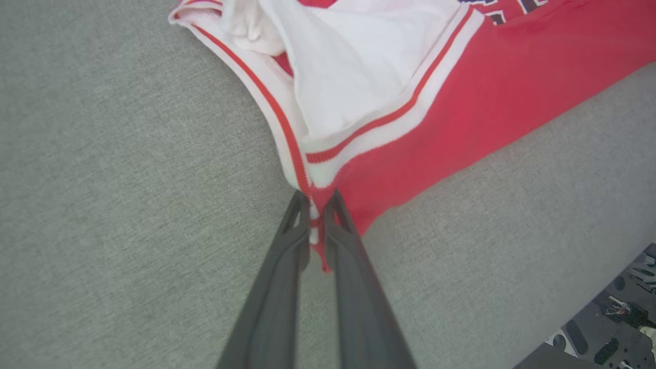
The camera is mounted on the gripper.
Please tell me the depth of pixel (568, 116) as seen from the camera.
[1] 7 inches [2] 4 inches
[1]
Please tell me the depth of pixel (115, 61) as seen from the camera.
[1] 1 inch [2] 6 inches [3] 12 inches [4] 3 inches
[2]
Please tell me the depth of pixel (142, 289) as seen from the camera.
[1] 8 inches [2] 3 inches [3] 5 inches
[3]
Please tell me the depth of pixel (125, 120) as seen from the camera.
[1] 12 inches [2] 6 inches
[2]
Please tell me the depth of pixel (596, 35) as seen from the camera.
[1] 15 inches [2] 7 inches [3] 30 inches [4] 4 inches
[2]
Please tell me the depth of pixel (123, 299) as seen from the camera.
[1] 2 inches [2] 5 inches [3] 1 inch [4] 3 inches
[2]
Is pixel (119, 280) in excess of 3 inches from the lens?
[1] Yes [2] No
[1]
